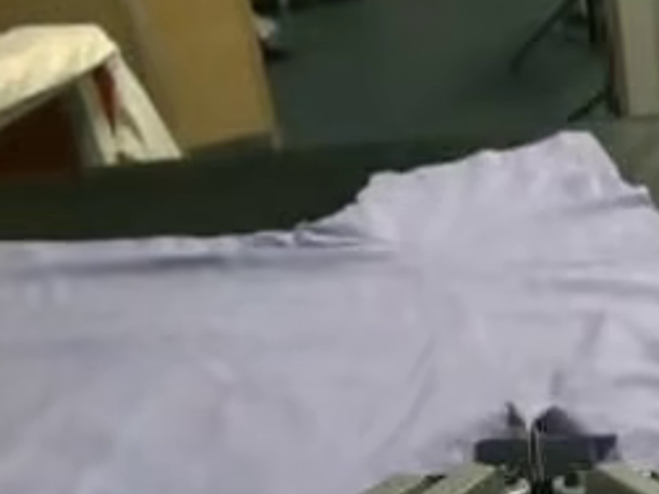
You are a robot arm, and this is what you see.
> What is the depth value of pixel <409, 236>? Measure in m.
0.491 m
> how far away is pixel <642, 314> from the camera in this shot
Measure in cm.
36.9 cm
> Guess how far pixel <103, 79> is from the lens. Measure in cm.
136.6 cm
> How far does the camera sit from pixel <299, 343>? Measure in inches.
16.6 in
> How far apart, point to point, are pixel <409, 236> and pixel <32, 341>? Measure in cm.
20.8 cm
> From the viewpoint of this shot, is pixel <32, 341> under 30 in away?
Yes
